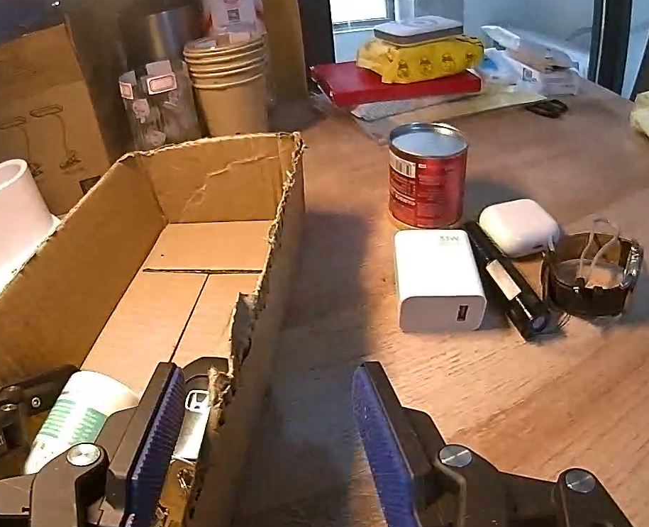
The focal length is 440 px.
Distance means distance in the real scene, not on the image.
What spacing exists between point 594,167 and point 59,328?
457 millimetres

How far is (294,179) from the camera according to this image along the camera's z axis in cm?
23.8

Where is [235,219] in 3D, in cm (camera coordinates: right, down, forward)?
(-6.5, -3.2, 31.6)

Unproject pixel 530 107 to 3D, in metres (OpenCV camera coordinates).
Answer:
(0.253, -0.184, 0.463)

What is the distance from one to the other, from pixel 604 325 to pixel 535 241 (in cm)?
7.2

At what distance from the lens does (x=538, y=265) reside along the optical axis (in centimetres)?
26.9

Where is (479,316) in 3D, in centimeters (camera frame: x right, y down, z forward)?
(8.5, 2.9, 22.7)

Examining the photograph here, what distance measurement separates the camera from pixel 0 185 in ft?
0.934

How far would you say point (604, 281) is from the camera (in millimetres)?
252

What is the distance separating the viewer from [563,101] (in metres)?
0.485

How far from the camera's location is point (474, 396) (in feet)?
0.663

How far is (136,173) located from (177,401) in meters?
0.235

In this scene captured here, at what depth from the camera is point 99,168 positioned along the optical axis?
34.7 cm

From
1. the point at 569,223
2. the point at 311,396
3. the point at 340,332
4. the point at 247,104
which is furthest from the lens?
the point at 247,104

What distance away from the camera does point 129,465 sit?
0.233 ft

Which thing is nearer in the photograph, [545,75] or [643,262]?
[643,262]

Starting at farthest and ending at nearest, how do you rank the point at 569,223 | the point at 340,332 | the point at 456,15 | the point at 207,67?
the point at 456,15
the point at 207,67
the point at 569,223
the point at 340,332

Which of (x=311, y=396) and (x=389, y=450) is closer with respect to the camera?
(x=389, y=450)

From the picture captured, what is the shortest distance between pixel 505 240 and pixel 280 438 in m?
0.184

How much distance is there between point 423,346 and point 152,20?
382 mm

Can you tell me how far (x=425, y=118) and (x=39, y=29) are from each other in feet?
1.241

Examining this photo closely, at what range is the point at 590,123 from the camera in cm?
43.7

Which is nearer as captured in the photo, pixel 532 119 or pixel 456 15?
pixel 532 119
